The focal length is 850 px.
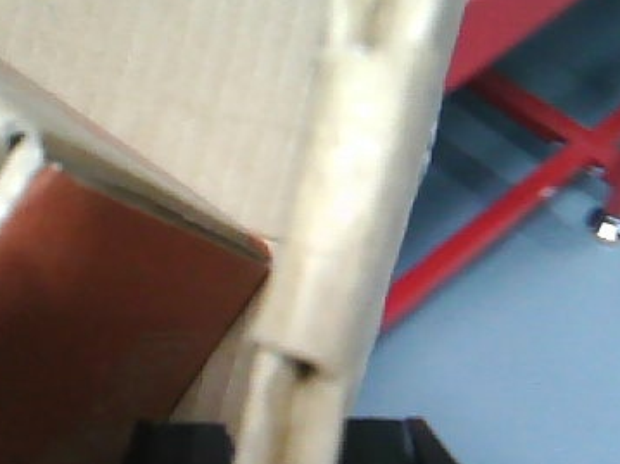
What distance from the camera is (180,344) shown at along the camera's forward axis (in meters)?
0.159

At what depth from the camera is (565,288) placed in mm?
1337

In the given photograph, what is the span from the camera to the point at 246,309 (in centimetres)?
18.7

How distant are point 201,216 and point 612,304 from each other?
1259 millimetres

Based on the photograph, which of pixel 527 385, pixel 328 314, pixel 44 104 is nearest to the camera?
pixel 328 314

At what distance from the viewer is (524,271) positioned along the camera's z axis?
53.94 inches

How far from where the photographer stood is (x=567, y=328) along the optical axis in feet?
4.296

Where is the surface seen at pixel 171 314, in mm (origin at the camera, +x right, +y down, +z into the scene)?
(-24, 15, 149)

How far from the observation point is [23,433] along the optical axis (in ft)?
0.429

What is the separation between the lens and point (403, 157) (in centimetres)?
9.4

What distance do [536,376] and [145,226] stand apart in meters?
1.223

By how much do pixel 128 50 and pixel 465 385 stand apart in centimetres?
112.2

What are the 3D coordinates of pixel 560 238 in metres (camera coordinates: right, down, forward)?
(0.398, 0.012, 1.383)

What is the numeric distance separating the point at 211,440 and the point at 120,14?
182 millimetres

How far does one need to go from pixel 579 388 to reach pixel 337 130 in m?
1.280

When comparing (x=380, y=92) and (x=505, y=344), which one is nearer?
(x=380, y=92)

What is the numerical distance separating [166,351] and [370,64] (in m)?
0.085

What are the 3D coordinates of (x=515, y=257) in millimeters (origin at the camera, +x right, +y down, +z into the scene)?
(329, 42, 1385)

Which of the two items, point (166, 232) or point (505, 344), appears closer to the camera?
point (166, 232)

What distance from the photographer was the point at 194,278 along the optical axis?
0.493ft

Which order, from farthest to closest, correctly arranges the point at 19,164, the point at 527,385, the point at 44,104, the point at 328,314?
the point at 527,385 > the point at 44,104 > the point at 19,164 > the point at 328,314

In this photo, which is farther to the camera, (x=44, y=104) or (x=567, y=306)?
(x=567, y=306)

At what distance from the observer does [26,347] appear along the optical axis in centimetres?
12.3
